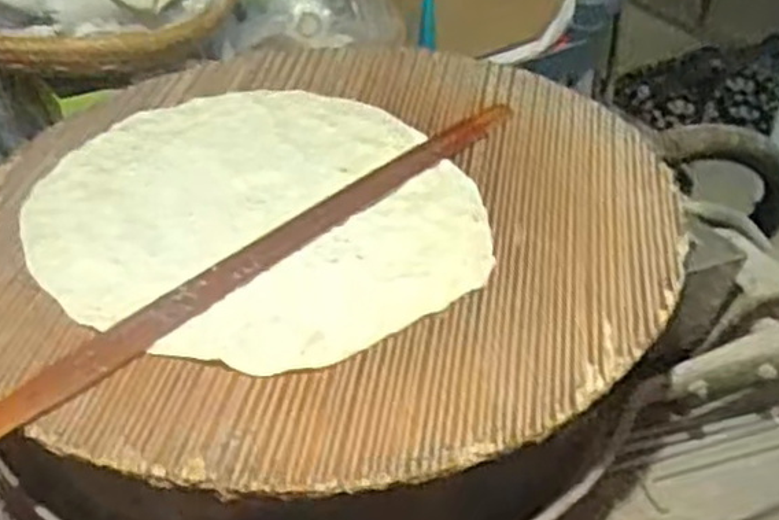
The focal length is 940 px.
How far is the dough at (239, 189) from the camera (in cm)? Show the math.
Opposite edges: (24, 266), (480, 189)
True span ≈ 42.4 cm
Apparent span = √((480 − 24)² + (266 − 189)²) = 462 px
Distance from the camera = focal length × true span / apparent span = 940 × 42.4 / 462 = 86.3 cm
